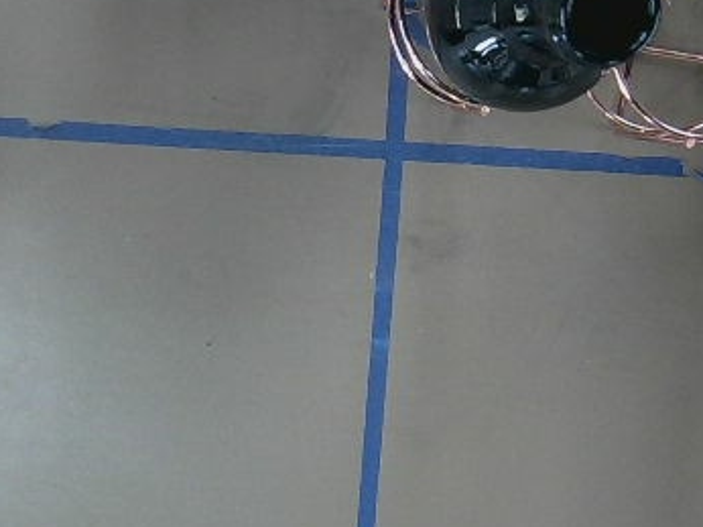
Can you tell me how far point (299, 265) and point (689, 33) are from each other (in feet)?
0.78

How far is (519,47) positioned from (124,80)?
0.25m

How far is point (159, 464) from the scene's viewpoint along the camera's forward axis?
1.707ft

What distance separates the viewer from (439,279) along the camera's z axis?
19.96 inches

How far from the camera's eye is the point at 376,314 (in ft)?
1.67

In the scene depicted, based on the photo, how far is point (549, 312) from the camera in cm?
51.1

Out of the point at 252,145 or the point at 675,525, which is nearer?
the point at 252,145

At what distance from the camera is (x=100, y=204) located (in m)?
0.50

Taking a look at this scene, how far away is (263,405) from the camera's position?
1.693 ft

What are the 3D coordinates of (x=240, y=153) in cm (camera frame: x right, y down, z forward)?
(-5.8, -5.7, 49.4)

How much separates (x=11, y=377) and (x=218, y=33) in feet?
0.70

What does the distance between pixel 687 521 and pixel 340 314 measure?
0.752 feet

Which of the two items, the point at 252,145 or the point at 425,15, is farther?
the point at 252,145

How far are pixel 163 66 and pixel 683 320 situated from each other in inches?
12.13

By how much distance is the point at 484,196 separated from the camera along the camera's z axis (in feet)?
1.64

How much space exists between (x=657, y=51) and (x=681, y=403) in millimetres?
191

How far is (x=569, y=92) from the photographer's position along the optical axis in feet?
1.08

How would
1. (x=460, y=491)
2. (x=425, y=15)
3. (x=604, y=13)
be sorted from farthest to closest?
(x=460, y=491)
(x=425, y=15)
(x=604, y=13)

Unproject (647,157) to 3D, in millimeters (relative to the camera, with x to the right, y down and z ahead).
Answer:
(156, -56, 499)

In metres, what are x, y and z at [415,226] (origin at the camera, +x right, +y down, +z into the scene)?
(0.034, -0.019, 0.502)

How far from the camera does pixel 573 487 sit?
52.7cm

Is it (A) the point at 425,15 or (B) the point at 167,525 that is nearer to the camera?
(A) the point at 425,15

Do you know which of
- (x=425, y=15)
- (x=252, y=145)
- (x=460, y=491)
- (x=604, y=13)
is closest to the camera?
(x=604, y=13)
